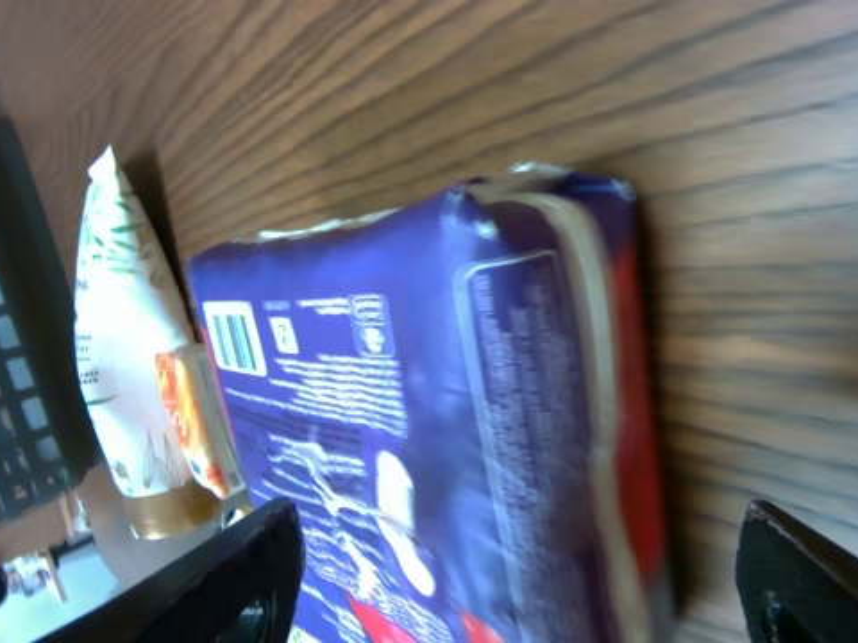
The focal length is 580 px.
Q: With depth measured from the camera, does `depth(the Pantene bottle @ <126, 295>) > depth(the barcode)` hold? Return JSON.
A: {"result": "yes"}
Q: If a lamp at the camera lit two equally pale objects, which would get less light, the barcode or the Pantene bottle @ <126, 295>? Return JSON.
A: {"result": "the Pantene bottle"}
